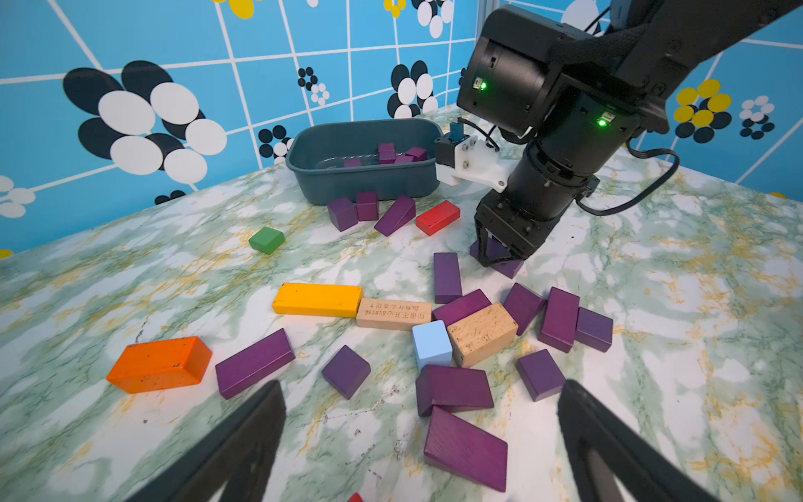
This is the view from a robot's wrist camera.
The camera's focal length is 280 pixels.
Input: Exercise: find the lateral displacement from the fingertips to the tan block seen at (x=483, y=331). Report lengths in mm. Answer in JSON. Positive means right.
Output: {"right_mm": 62}
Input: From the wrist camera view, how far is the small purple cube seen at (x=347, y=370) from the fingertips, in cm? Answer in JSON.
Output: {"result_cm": 17.3}
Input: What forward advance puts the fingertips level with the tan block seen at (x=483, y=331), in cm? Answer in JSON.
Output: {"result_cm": 12.7}
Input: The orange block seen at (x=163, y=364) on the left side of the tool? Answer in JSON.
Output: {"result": true}
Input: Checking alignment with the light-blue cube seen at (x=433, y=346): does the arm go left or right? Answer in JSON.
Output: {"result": "right"}
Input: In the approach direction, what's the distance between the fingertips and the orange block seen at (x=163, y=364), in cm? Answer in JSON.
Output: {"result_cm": 10.1}
